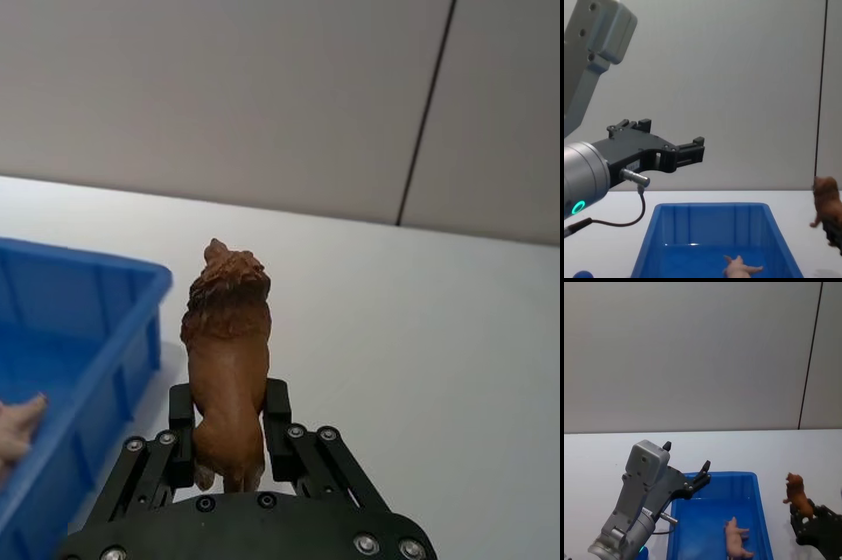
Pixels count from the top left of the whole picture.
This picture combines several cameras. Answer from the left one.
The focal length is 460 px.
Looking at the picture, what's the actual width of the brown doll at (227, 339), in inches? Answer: around 1.1 inches
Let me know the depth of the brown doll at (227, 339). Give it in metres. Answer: around 0.166 metres
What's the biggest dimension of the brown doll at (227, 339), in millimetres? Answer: around 79 millimetres
